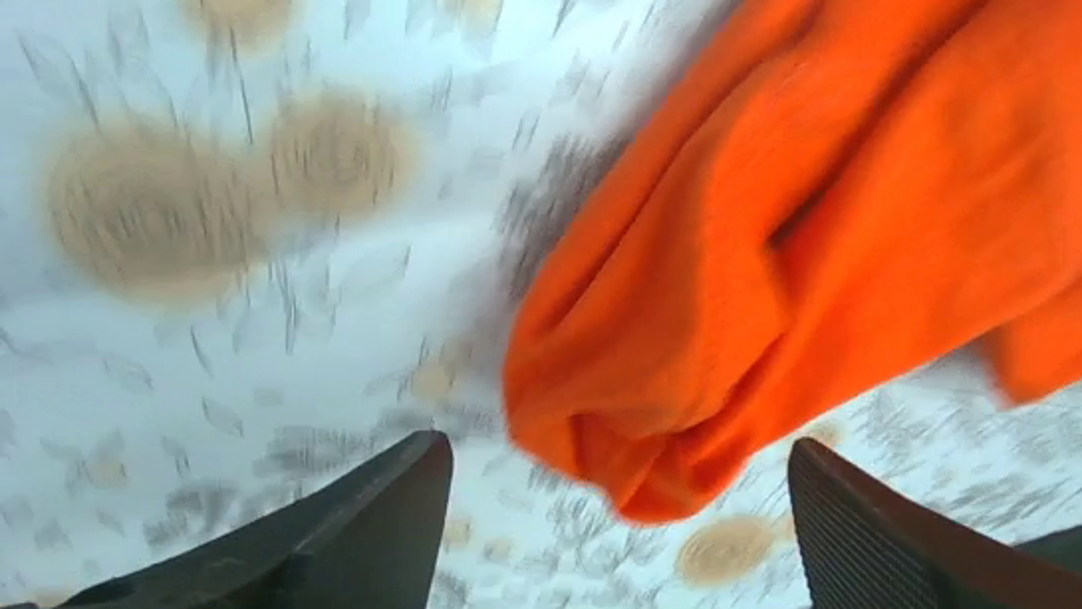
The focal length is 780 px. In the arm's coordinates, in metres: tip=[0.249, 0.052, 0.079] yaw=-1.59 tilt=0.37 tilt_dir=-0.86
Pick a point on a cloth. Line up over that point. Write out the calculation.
Cloth: pixel (981, 116)
Spot straight below the gripper: (563, 328)
Gap right in the picture ≈ 0.096 m
Gap up in the picture ≈ 0.044 m
Picture right, in the arm's axes = (cos(yaw), sin(yaw)) = (cos(-1.59), sin(-1.59)) = (-0.019, -1.000)
Picture up, in the arm's axes = (-sin(yaw), cos(yaw)) = (1.000, -0.019)
Move = gap right × picture right + gap up × picture up = 0.096 × (-0.019, -1.000) + 0.044 × (1.000, -0.019) = (0.042, -0.097) m
New position = tip + move = (0.249, 0.052) + (0.042, -0.097) = (0.291, -0.045) m
Distance to move = √(0.042² + (-0.097)²) = 0.106 m
Lined up before the move (within 0.02 m)? 0.106 ≥ 0.02, so no
